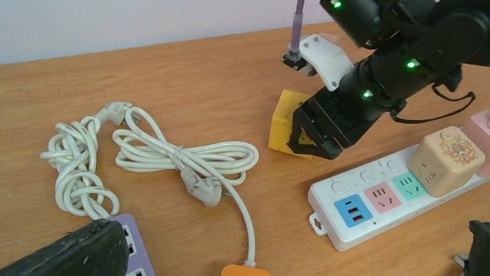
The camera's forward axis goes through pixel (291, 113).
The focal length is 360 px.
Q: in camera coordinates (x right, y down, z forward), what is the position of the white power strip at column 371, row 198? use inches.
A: [3.7, 3.9, 16.5]
